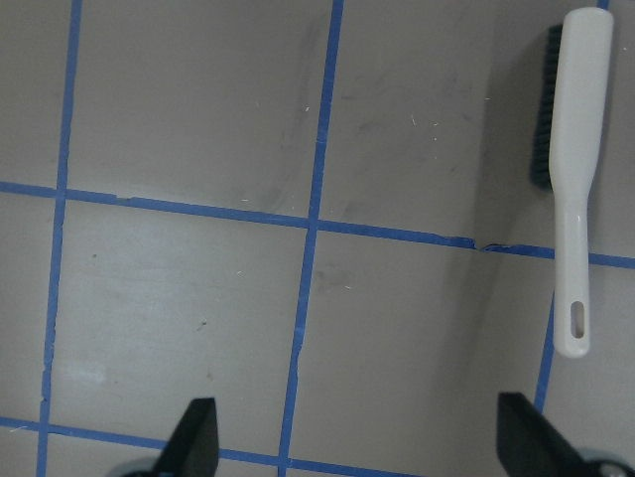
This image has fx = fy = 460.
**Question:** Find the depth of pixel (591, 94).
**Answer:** Pixel (591, 94) sits about 36.5cm away.

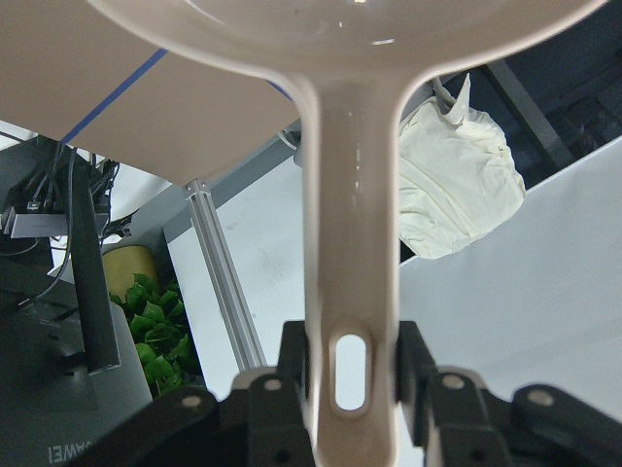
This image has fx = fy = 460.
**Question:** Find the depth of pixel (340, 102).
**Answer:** Pixel (340, 102) sits about 14.3cm away.

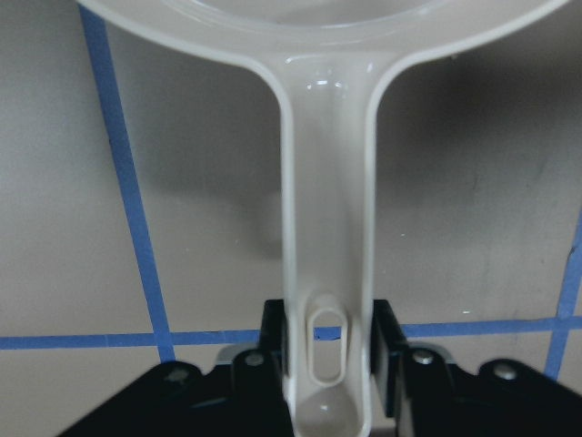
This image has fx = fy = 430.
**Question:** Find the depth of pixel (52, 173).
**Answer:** Pixel (52, 173) sits about 21.1cm away.

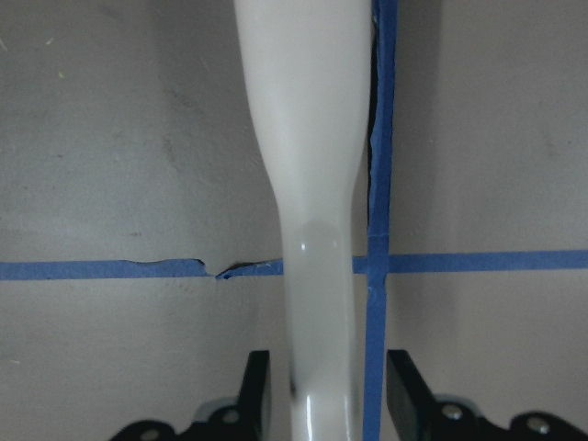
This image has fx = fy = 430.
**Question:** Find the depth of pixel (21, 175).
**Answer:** Pixel (21, 175) sits about 19.5cm away.

